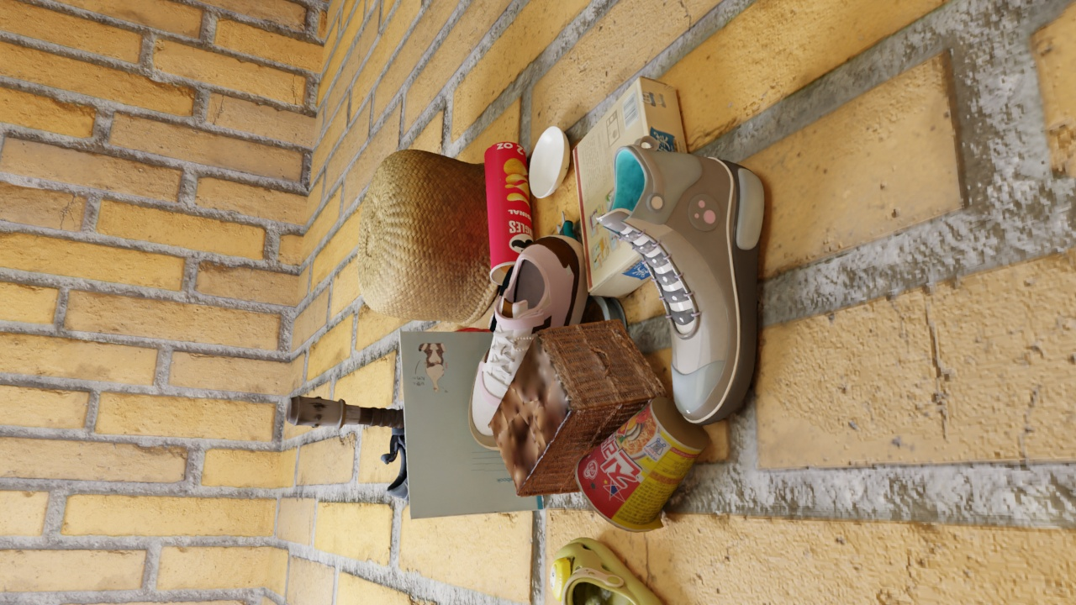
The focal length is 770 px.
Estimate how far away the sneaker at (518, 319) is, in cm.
93.7
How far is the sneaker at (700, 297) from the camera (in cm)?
71.7
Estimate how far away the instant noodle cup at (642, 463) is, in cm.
77.0
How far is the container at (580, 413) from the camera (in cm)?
86.0
